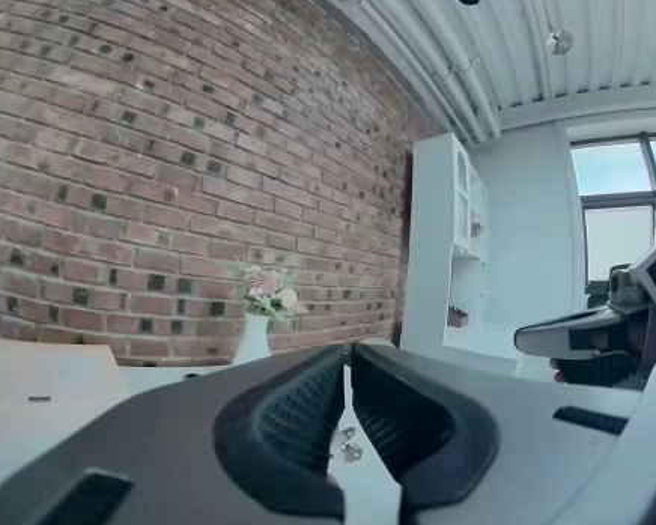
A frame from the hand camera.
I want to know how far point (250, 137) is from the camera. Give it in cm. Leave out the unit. 69.3
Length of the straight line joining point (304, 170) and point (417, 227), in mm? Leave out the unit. 749
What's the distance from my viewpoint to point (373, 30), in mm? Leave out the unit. 1032
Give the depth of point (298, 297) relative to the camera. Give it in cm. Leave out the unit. 87.0
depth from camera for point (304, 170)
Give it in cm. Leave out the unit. 85.3
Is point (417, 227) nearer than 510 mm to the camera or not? no
